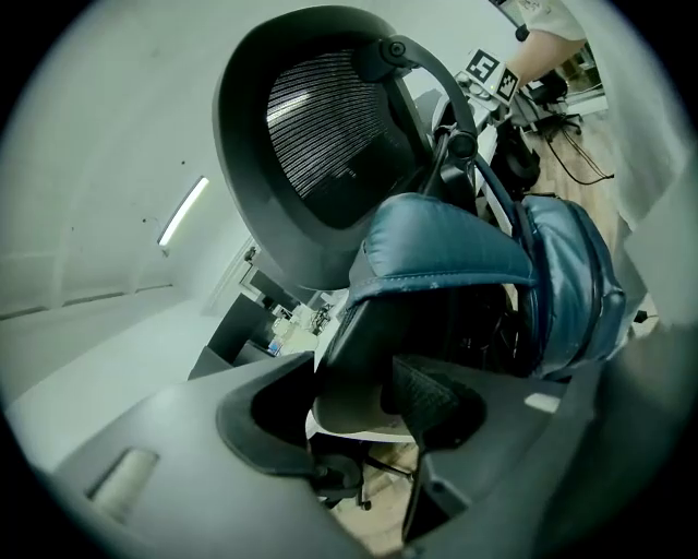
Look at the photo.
Check whether the distance from the camera to the point at (267, 292) is below 210 cm.
Answer: Yes.
Along the viewing direction, how far away is the point at (257, 308)?
Answer: 99.4 cm.
Give the depth of the point at (263, 356) relative to the camera.
Answer: 86.6 cm.
Give me the depth of the point at (328, 295).
Answer: 93.7 cm.
